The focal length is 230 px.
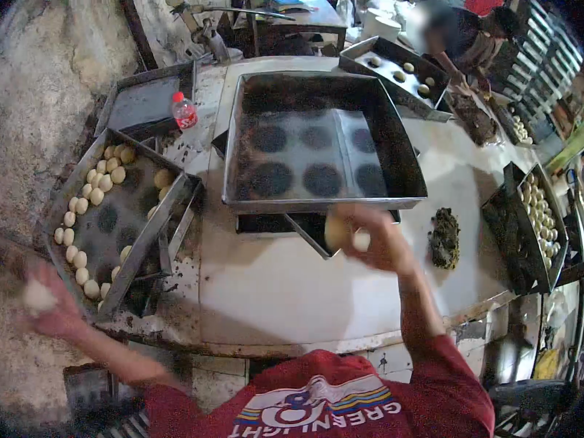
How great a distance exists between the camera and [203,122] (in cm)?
71.3

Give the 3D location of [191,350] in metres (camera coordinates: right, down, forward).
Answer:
(-0.248, 0.332, 0.454)

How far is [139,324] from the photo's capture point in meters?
0.48

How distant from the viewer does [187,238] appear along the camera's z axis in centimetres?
57.0

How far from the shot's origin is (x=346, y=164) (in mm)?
498

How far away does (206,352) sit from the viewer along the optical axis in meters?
0.46

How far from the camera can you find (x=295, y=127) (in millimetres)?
543

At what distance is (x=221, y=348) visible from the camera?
465 mm

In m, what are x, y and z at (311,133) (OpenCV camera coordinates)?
(0.049, -0.216, 0.535)

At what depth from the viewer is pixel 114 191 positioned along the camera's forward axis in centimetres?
47.3

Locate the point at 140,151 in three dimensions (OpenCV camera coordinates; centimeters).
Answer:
(-41.3, -18.8, 49.4)

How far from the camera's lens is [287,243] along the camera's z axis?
0.56 metres
